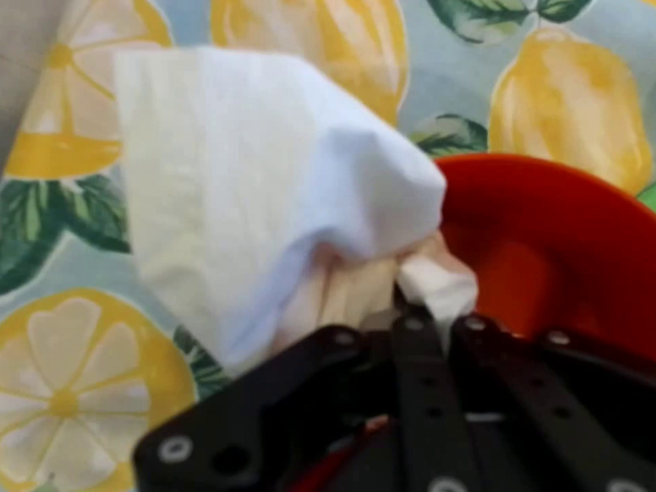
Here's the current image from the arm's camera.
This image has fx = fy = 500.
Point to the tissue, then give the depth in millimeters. (271, 177), 137 mm
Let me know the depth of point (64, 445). 178 mm
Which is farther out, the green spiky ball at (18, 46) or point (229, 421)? not in frame
